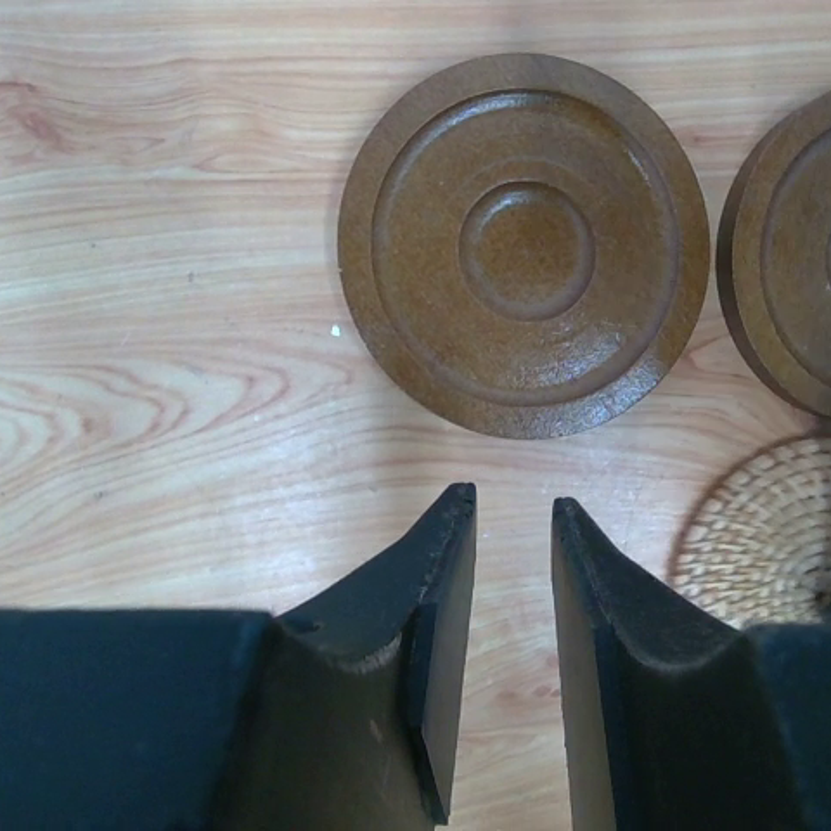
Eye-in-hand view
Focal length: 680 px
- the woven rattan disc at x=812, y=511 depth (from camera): 23 cm
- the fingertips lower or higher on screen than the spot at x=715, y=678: Higher
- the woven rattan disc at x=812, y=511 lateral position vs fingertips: Right 10 cm
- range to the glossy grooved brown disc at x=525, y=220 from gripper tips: 9 cm
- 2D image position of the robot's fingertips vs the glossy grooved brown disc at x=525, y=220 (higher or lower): Lower
